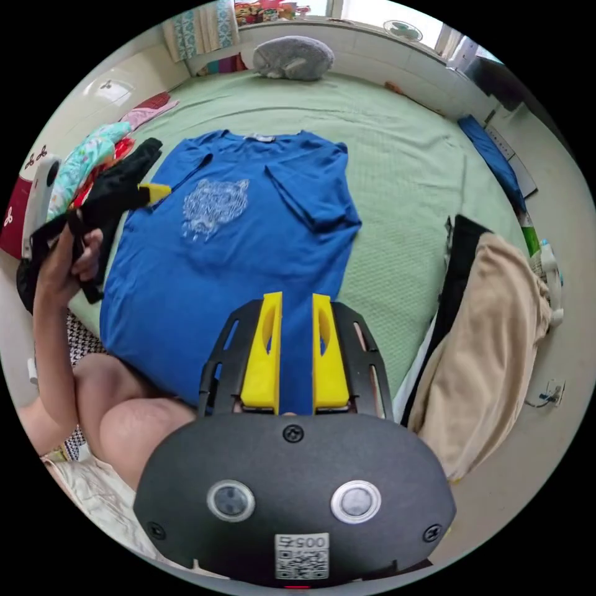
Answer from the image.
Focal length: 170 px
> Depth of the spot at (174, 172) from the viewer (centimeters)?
25.7
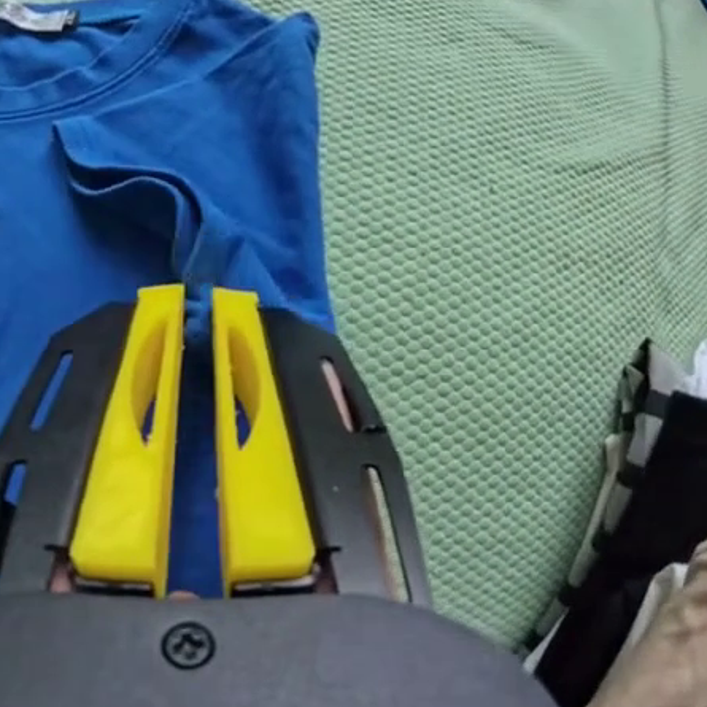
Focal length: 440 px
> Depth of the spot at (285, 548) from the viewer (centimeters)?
6.6
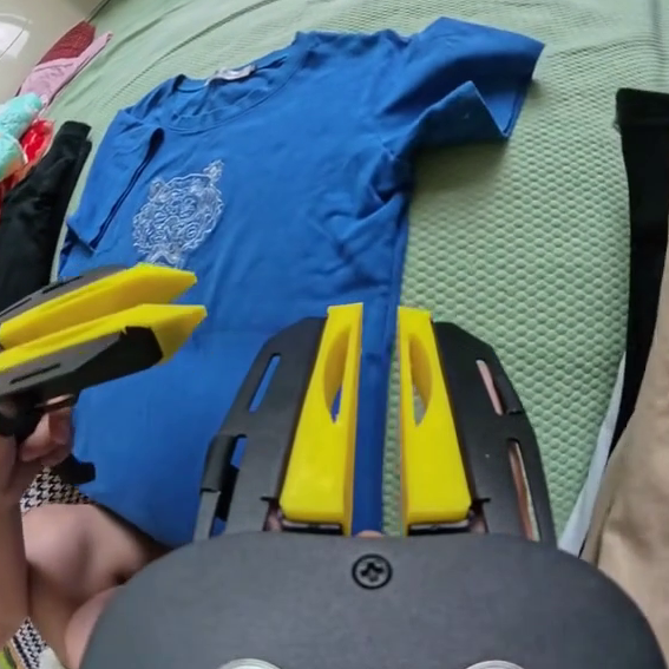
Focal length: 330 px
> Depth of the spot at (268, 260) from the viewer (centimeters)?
25.8
